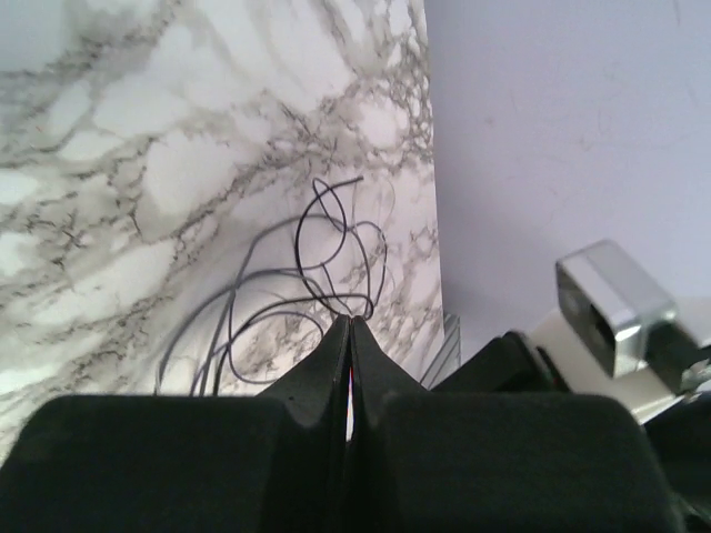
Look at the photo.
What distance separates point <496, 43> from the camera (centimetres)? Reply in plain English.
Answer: Seen from the camera, point <496, 43> lies at a depth of 55.8cm.
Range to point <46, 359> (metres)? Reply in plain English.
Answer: The camera sees point <46, 359> at a depth of 0.189m.
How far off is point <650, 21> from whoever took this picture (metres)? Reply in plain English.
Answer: Point <650, 21> has a depth from the camera of 0.482m.
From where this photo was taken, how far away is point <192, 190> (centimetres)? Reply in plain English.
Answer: The depth of point <192, 190> is 25.0cm.
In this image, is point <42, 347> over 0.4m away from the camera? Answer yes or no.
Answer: no
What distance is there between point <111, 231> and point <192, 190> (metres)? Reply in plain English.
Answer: The straight-line distance between point <111, 231> and point <192, 190> is 0.054m.
